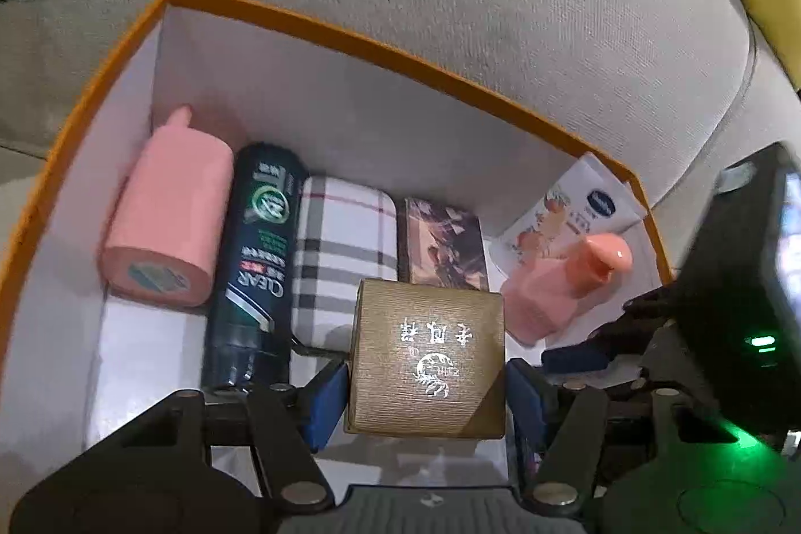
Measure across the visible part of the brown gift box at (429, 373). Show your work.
Real size: about 5.2 cm
Edges: (424, 436), (436, 287)
Size in the image = sqrt((436 - 424)^2 + (436 - 287)^2) = 149 px
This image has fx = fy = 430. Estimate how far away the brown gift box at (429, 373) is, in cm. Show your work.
Distance from the camera = focal length * real size / size in the image = 430 * 5.2 / 149 = 15.0 cm
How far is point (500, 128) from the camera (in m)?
0.22
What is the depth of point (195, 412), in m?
0.08
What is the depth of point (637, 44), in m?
0.24
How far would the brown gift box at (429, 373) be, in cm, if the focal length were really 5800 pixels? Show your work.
Distance from the camera = focal length * real size / size in the image = 5800 * 5.2 / 149 = 202.4 cm
